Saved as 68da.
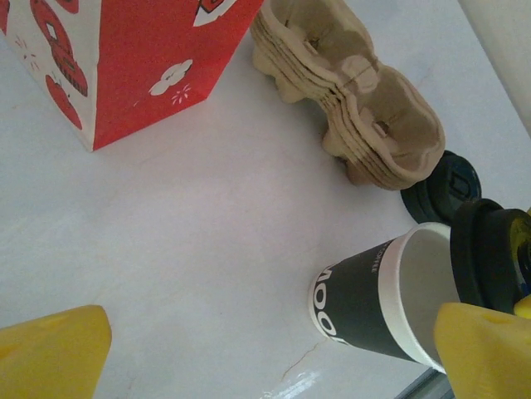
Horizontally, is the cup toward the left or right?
right

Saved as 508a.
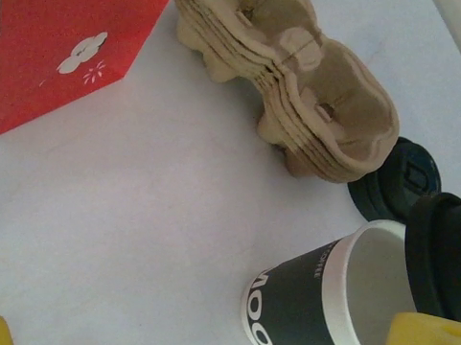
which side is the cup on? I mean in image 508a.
right

